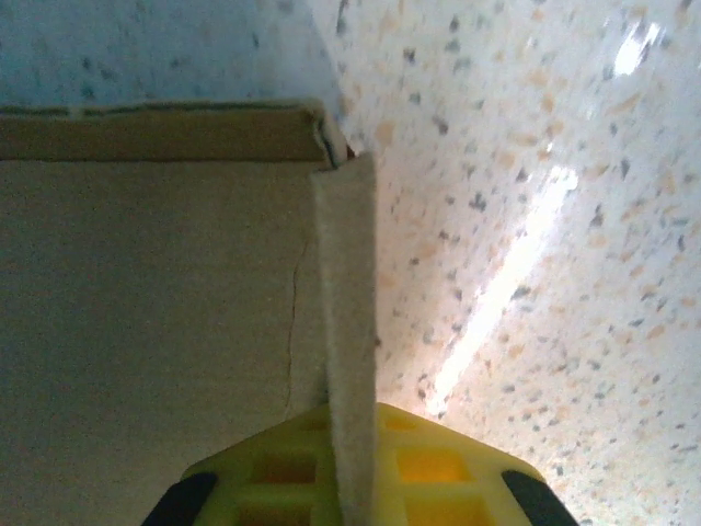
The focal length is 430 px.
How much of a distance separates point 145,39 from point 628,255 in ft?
0.329

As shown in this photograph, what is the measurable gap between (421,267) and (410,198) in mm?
15

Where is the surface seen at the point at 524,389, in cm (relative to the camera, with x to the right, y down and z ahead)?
(4.1, 2.9, 10.3)

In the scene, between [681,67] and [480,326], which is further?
[480,326]

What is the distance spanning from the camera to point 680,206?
0.082 meters

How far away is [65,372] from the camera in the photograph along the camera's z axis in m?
0.105

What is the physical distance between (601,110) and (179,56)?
0.246 feet

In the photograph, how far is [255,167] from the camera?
0.084 metres

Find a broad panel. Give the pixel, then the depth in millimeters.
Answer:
[153, 318], 98 millimeters

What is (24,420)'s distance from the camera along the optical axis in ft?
0.367

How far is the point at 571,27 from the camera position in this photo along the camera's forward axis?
0.070 metres

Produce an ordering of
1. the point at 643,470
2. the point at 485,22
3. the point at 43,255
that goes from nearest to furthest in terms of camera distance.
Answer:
the point at 485,22, the point at 43,255, the point at 643,470

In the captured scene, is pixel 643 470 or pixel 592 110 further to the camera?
pixel 643 470

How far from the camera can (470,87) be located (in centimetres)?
7.5

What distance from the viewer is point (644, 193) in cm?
8.1

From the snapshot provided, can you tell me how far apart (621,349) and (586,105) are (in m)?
0.056

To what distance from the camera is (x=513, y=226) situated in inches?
3.35

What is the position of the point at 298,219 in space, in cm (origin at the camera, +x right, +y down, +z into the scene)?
(-1.1, -1.0, 8.8)
